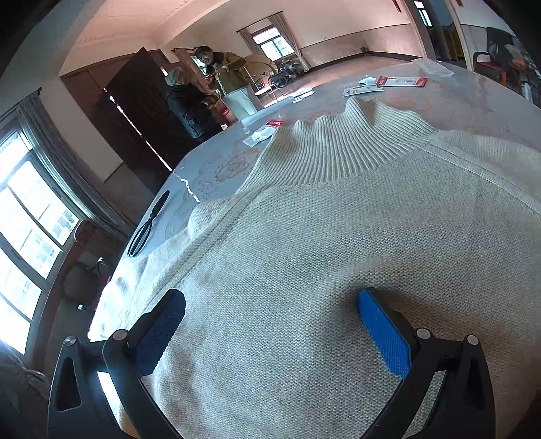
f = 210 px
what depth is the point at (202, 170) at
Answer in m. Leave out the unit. 0.43
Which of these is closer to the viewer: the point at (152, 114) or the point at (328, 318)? point at (328, 318)
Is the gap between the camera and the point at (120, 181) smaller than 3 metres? Yes.
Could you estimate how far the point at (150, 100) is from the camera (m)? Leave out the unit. 2.13
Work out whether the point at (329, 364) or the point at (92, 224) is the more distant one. point at (92, 224)
